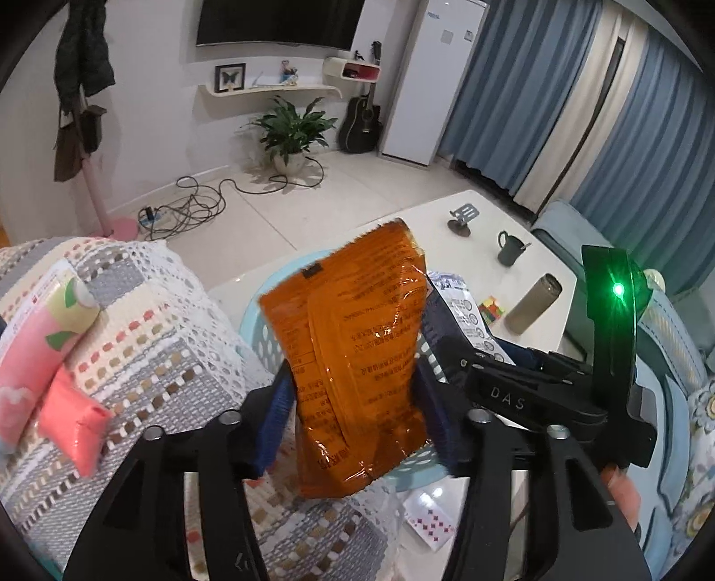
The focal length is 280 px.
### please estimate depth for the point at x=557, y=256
Approximately 108.7 centimeters.

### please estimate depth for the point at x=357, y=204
Approximately 159.8 centimeters.

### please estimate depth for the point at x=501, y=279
Approximately 79.2 centimeters.

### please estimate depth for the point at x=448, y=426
Approximately 7.4 centimeters.

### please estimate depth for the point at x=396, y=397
Approximately 10.6 centimeters.

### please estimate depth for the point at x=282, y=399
Approximately 9.4 centimeters.

